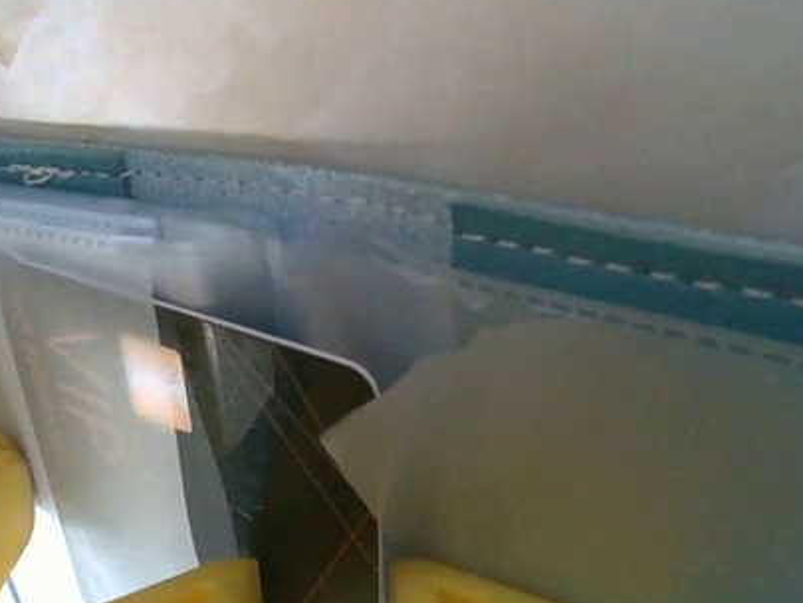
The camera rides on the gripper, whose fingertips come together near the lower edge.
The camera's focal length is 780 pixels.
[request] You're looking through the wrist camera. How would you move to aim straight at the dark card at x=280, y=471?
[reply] left by 5 mm; up by 15 mm
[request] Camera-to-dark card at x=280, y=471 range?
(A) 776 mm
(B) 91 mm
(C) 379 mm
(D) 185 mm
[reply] (B) 91 mm
